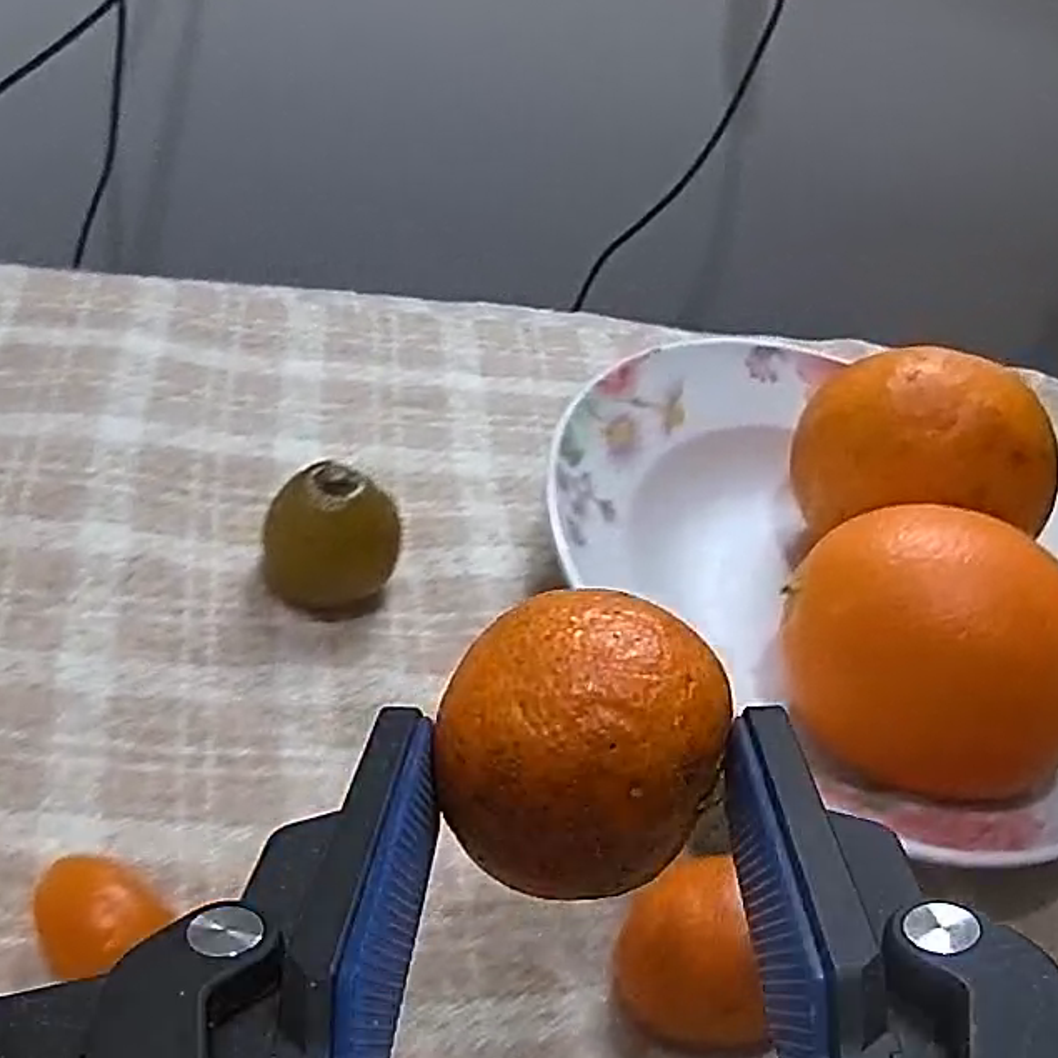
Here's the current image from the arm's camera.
Would moving the medium orange near [940, 647] rightward in the camera view bring it horizontally closer to the green-brown fruit near [330, 533]?
[a] no
[b] yes
=> a
Looking from the camera, where would a wedge on the medium orange near [940, 647] stop it from drifting sideways into the green-brown fruit near [330, 533], right or left?
[a] left
[b] right
=> a
Which one would leave more free room on a small plate if set down on it, the green-brown fruit near [330, 533] or the medium orange near [940, 647]?
[a] the green-brown fruit
[b] the medium orange
=> a
